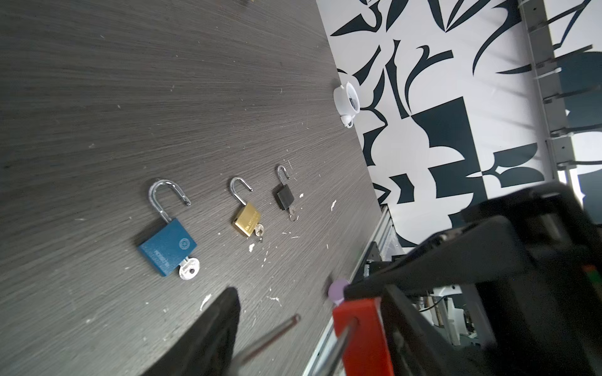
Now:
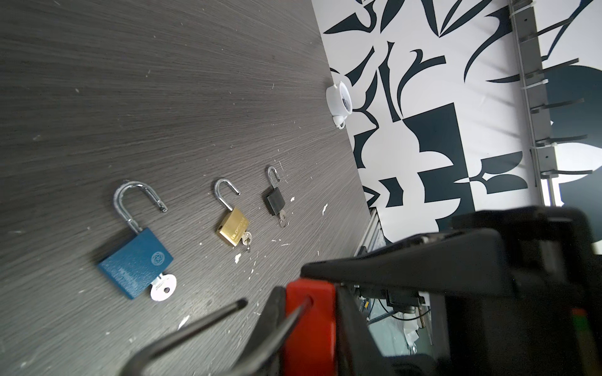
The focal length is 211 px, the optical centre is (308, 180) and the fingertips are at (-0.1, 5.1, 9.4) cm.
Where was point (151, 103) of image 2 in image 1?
[176, 113]
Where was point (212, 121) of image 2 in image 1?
[226, 126]
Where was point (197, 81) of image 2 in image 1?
[213, 92]
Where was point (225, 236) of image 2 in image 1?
[240, 228]
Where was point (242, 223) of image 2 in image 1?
[255, 217]
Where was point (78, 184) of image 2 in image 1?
[122, 182]
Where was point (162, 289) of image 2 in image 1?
[188, 269]
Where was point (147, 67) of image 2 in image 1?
[171, 82]
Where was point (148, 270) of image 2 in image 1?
[177, 253]
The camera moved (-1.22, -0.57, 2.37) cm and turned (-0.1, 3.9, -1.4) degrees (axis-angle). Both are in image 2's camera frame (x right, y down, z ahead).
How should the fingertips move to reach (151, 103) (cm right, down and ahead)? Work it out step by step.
Same point in image 1: (176, 113)
Lens distortion: small
Without the rotation = (176, 113) rotated by (0.1, -3.9, 1.4) degrees = (157, 106)
Shift in x = 157 − 151 = 6 px, too small to triangulate
Estimated depth ≈ 20.1 cm
Right of the camera ≈ -15.0 cm
Down from the camera ≈ -6.8 cm
Offset = (right, down, depth) − fingertips = (-15.0, -6.8, 20.1) − (-0.1, 5.1, 9.4) = (-14.9, -11.9, 10.7) cm
Between the fingers? no
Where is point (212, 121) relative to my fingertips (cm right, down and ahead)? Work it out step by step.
Same point in image 1: (226, 126)
Lens distortion: small
Without the rotation = (226, 126) rotated by (0.1, -3.9, 1.4) degrees = (210, 122)
Shift in x = 210 − 212 = -2 px, too small to triangulate
Estimated depth ≈ 25.5 cm
Right of the camera ≈ -11.7 cm
Down from the camera ≈ -6.6 cm
Offset = (right, down, depth) − fingertips = (-11.7, -6.6, 25.5) − (-0.1, 5.1, 9.4) = (-11.6, -11.7, 16.1) cm
Between the fingers? no
